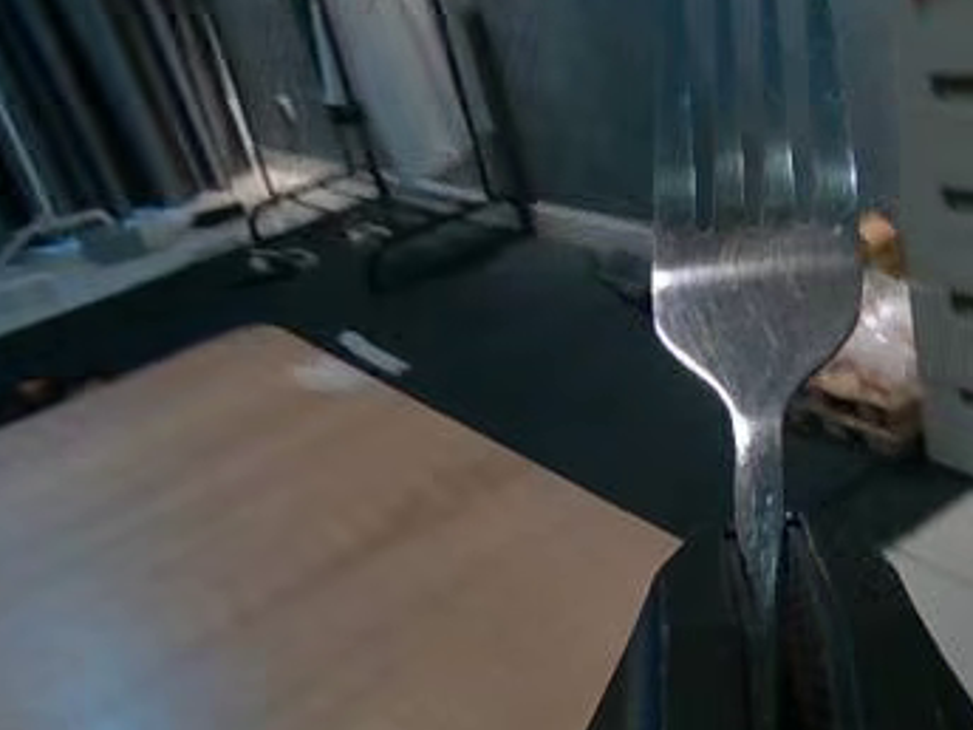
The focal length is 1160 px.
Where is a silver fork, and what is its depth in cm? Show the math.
Location: (756, 281)
Opposite edges: (654, 278), (858, 278)
Size in pixels = 858 - 654 = 204 px
True size ~ 2.3 cm
Distance from the camera = focal length * true size / size in pixels = 1160 * 2.3 / 204 = 13.1 cm
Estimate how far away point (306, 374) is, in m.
0.640
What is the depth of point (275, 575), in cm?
46.1
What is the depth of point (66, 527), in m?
0.547
